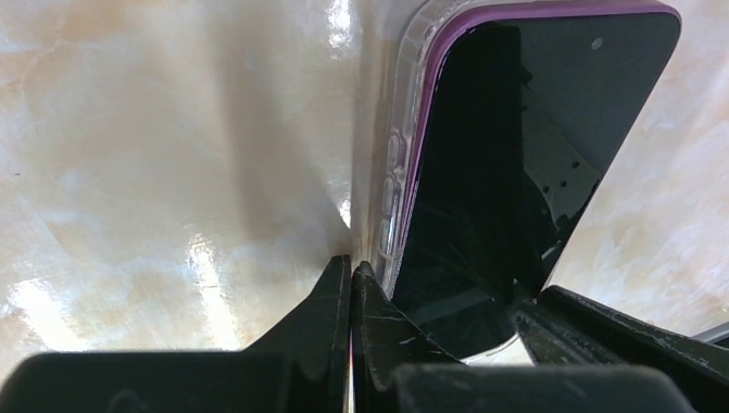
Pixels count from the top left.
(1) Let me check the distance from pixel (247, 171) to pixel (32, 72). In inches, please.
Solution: approx. 1.9 in
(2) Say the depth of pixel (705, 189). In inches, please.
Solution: approx. 8.5 in
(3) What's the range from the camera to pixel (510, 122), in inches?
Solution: approx. 4.8 in
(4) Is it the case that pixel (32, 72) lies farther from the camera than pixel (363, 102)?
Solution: no
